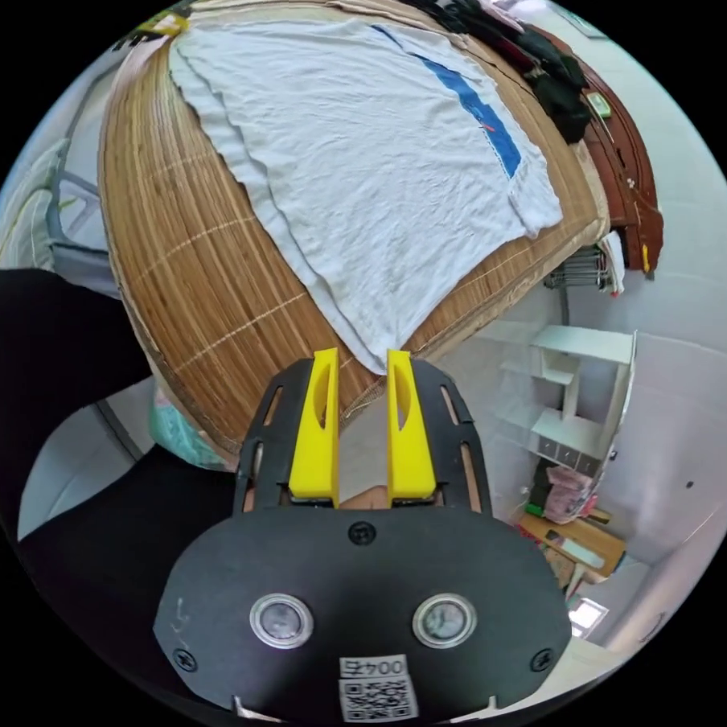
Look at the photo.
Question: what depth is pixel 258,349 at
Use cm. A rough figure will do.
Answer: 21 centimetres

Question: From this vantage point, how far off is pixel 221,318, in cm? A rough figure will do.
Answer: 18 centimetres

Question: what is distance of pixel 274,171 to the camera
Use cm. A rough figure will do.
Answer: 18 centimetres

Question: Looking at this photo, what's the depth of pixel 190,211, in cm? A rough figure will do.
Answer: 15 centimetres

